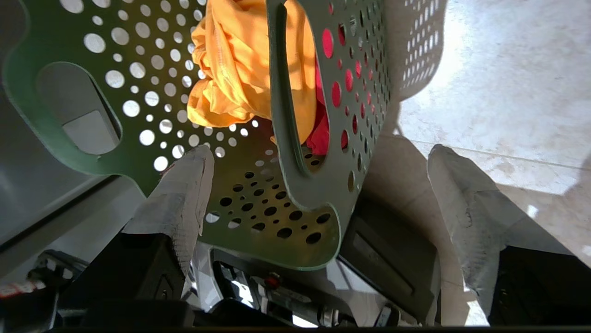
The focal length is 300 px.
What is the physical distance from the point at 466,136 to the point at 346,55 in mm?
318

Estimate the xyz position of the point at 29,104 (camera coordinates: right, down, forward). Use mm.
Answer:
(-262, -60, 290)

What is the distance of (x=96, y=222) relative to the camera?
1.053m

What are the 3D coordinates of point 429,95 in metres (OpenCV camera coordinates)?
(0.200, -0.106, 0.447)

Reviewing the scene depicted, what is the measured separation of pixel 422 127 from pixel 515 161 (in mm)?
143

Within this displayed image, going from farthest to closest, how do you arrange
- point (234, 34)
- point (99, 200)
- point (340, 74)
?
point (99, 200) → point (234, 34) → point (340, 74)

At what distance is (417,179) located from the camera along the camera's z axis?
53.9cm

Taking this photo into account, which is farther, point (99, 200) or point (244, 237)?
point (99, 200)

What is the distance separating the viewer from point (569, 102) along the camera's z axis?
0.375 metres

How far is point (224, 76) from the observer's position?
14.85 inches

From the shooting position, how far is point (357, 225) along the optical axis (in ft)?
1.356

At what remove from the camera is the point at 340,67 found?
0.729 ft

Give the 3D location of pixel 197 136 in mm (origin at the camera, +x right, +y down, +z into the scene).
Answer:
(-147, -44, 442)

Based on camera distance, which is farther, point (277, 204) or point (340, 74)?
point (277, 204)

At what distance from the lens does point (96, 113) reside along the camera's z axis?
0.847 metres

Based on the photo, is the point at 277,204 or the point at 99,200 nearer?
the point at 277,204

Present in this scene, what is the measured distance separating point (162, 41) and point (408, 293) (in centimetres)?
46.5

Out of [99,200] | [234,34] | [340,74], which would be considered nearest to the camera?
[340,74]

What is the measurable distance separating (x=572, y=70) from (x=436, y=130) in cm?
17.2

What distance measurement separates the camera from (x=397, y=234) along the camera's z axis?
1.731ft

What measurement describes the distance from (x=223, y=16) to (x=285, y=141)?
0.788ft

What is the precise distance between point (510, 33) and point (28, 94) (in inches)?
21.18

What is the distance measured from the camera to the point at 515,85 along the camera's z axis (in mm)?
388
